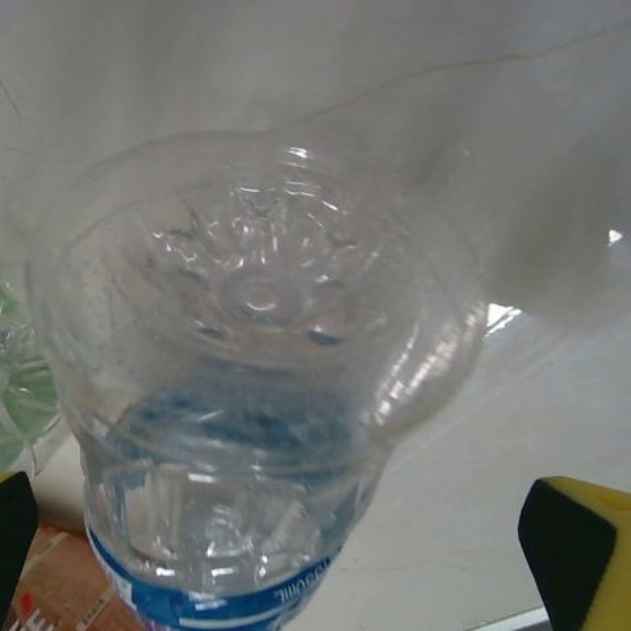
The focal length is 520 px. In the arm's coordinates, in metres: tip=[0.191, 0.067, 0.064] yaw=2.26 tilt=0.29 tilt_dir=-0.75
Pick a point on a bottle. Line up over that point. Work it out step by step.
Bottle: at (257, 309)
Going straight down, the gripper lands at: (330, 360)
Gap right in the picture ≈ -0.020 m
Gap up in the picture ≈ 0.012 m
Picture right, in the arm's axes = (cos(yaw), sin(yaw)) = (cos(2.26), sin(2.26)) = (-0.636, 0.772)
Picture up, in the arm's axes = (-sin(yaw), cos(yaw)) = (-0.772, -0.636)
Move = gap right * picture right + gap up * picture up = -0.020 * (-0.636, 0.772) + 0.012 * (-0.772, -0.636) = (0.003, -0.023) m
Goal = tip + move = (0.191, 0.067) + (0.003, -0.023) = (0.194, 0.044) m
Distance to move = sqrt(0.003^2 + (-0.023)^2) = 0.023 m
Lined up to begin with (within 0.02 m)? 0.023 >= 0.02, so no
